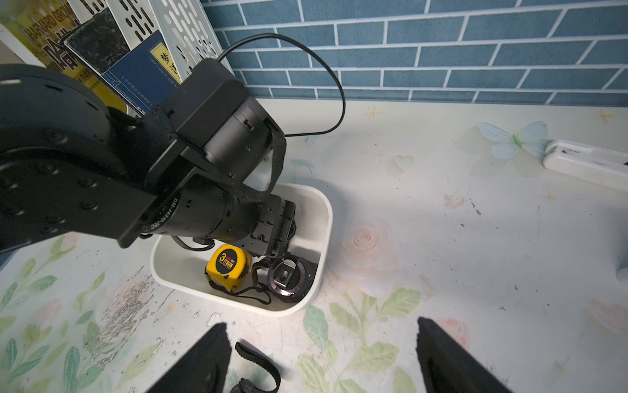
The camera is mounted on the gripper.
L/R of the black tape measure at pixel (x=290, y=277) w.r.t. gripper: left
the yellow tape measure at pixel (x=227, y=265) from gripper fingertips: 26.5 centimeters
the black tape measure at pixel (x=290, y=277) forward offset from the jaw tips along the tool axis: 15.7 centimeters
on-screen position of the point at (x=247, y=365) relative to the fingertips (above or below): below
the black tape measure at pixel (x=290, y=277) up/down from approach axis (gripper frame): down: 12.3 centimeters
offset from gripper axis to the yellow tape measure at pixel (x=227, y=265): left: 13.3 centimeters, then down: 13.2 centimeters
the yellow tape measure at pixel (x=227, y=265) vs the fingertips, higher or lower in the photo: higher
